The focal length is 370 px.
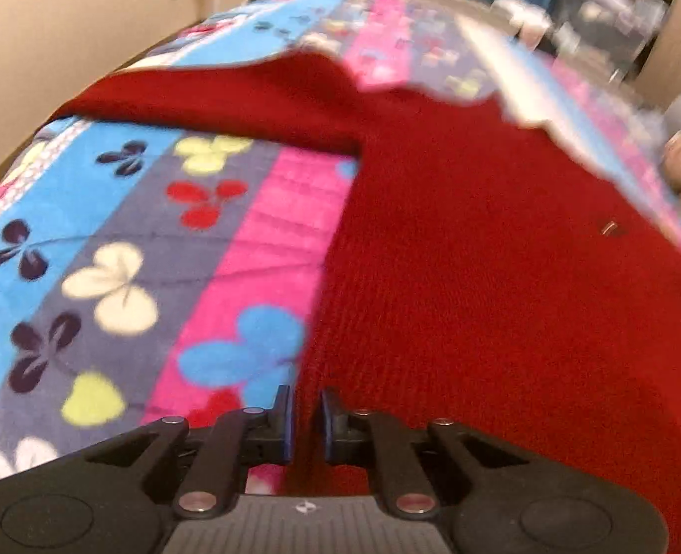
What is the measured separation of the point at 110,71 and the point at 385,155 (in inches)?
63.01

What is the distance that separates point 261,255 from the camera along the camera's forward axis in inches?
9.45

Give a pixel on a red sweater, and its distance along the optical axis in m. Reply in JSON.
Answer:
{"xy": [493, 270], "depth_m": 0.257}

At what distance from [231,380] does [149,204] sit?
0.151m

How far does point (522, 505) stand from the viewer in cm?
5.3

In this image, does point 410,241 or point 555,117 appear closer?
point 410,241

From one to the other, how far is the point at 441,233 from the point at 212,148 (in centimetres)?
20.7

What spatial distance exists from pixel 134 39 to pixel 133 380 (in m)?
1.820

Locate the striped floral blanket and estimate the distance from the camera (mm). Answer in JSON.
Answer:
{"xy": [120, 249], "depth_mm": 217}

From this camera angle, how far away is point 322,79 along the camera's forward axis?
0.362m

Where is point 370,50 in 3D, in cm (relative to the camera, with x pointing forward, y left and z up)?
(58.1, -6.1, 41.1)

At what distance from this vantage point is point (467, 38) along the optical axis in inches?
36.03

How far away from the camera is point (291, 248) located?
0.249 m

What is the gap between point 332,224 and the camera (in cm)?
27.2

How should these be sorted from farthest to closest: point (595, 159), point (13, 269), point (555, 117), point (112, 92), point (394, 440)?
point (555, 117)
point (595, 159)
point (112, 92)
point (13, 269)
point (394, 440)

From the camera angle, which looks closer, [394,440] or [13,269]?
[394,440]

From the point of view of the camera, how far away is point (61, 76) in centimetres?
94.9

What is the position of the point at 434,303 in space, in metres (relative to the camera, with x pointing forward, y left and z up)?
(0.227, -0.059, -0.016)

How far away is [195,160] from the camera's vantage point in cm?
28.7

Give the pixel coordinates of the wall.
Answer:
(22, 45)
